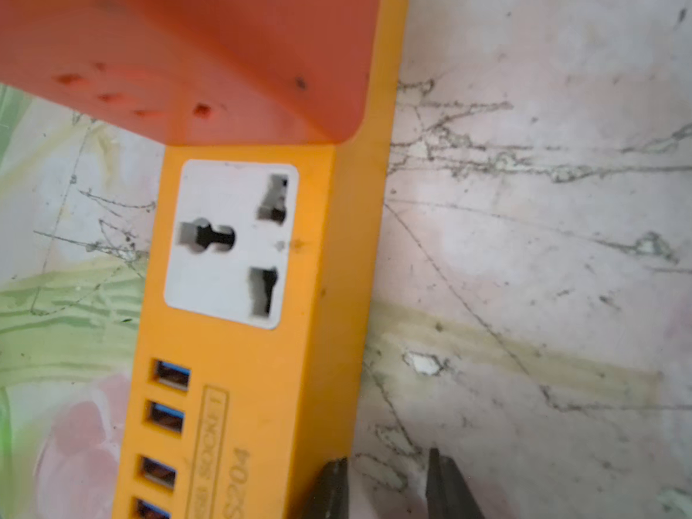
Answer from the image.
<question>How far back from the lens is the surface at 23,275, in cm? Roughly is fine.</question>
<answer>18 centimetres</answer>
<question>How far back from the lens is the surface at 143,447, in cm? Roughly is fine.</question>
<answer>10 centimetres</answer>
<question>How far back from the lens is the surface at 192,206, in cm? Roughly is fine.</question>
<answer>10 centimetres</answer>
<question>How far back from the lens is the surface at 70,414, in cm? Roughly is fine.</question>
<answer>16 centimetres</answer>
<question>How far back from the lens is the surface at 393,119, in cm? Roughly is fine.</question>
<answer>11 centimetres</answer>
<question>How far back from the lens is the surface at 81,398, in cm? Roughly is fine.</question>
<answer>16 centimetres</answer>
